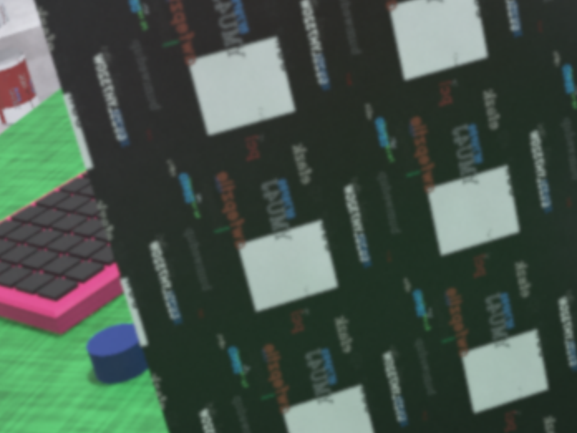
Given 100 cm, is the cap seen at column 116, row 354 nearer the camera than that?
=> yes
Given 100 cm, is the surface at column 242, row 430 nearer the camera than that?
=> yes
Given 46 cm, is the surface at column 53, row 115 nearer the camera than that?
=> no
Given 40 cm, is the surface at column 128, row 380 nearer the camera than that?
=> no
